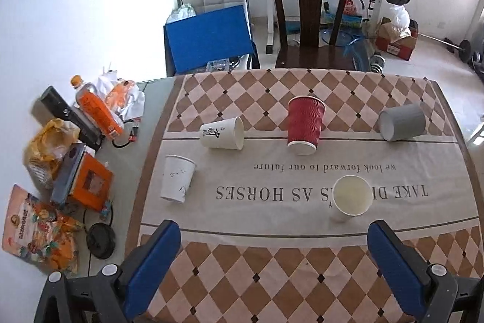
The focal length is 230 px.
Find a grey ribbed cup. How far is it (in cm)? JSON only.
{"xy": [403, 121], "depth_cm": 46.0}
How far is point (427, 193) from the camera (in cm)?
44.3
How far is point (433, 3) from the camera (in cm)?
162.7
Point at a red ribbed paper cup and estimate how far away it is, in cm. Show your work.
Pixel: (304, 110)
Endpoints: (305, 154), (306, 96)
Apparent span = √((306 − 305)² + (154 − 96)²) = 58 px
True span ≈ 12.8 cm
Depth = focal length × true span ÷ apparent span = 230 × 12.8 ÷ 58 = 50.8 cm
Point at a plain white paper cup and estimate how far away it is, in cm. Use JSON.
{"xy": [178, 168], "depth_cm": 43.9}
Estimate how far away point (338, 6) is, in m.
1.051
